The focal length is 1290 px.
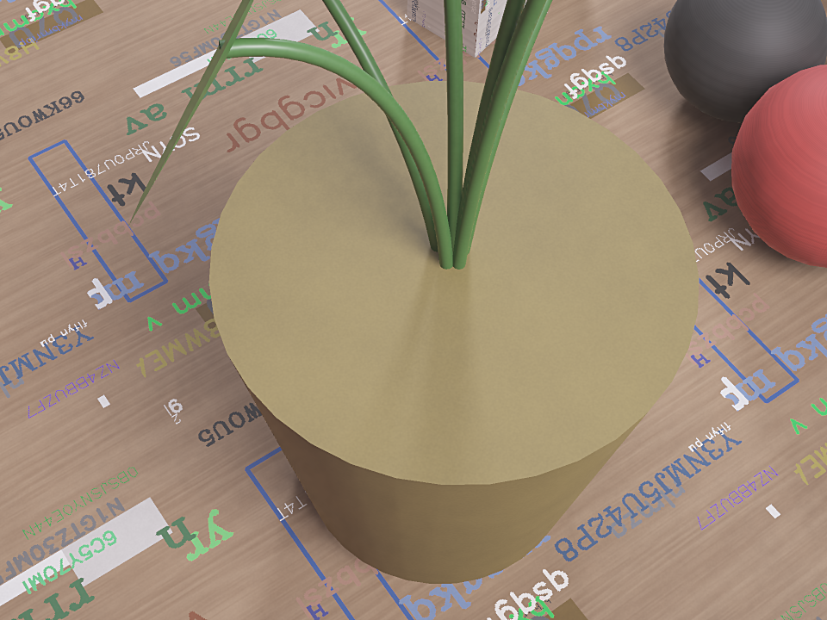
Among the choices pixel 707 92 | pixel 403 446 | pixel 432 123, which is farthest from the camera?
pixel 707 92

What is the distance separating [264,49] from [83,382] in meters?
0.24

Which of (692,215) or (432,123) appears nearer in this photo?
(432,123)

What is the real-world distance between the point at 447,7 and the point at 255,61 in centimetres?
29.3

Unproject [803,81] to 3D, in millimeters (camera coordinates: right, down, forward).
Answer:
(146, -85, 480)

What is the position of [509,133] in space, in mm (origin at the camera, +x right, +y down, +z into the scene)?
(29, -53, 388)

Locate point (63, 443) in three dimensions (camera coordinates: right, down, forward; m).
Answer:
(-0.127, 0.048, 0.466)

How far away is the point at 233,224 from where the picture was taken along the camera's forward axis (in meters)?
0.37

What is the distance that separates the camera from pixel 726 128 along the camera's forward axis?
1.818ft

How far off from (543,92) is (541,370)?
0.25 meters

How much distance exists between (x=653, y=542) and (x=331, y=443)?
166mm

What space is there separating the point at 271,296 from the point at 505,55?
10.4cm

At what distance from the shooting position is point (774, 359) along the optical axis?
49.2 cm

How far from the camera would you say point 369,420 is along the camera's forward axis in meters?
0.33

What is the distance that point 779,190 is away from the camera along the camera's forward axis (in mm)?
473

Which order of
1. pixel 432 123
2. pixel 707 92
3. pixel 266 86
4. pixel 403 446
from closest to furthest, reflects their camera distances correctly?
pixel 403 446 < pixel 432 123 < pixel 707 92 < pixel 266 86

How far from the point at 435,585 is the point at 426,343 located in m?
0.13

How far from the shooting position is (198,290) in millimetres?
503

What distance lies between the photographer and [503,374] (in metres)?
0.34

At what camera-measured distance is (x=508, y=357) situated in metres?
0.35

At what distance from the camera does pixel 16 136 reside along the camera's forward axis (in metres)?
0.54

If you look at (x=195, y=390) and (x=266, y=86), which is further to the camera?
(x=266, y=86)
